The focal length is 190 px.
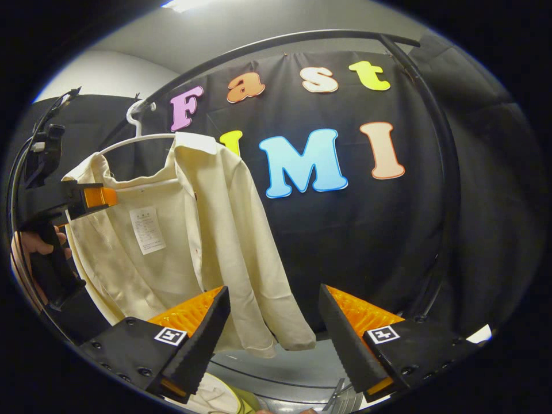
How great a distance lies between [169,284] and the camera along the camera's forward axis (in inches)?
11.19

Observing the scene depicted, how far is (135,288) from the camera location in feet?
0.775

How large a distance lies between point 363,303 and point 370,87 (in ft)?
3.416

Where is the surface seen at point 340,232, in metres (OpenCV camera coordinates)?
(0.284, 0.123, 0.765)

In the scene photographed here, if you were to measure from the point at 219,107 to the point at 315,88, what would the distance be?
50.7 cm

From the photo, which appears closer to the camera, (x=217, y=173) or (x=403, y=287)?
(x=217, y=173)

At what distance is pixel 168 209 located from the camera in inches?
11.45

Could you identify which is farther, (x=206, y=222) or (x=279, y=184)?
(x=279, y=184)

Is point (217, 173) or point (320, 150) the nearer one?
point (217, 173)

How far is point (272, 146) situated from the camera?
76.7cm

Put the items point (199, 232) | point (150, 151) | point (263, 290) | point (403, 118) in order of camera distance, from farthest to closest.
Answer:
1. point (150, 151)
2. point (403, 118)
3. point (263, 290)
4. point (199, 232)

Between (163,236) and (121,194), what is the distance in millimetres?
119

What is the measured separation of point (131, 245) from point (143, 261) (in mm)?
41

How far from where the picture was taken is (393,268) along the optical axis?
0.750 metres

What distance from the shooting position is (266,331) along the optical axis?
31.3 centimetres

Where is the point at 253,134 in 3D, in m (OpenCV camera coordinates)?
(-0.102, -0.383, 0.788)

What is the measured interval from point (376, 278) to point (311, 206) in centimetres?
54.8

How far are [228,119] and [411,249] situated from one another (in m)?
1.179

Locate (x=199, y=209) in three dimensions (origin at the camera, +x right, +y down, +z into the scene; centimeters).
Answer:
(-12.0, 0.3, 27.3)

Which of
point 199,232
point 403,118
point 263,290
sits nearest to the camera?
point 199,232

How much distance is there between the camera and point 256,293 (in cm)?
32.9

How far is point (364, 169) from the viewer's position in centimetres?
71.0

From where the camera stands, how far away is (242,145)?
0.803 m
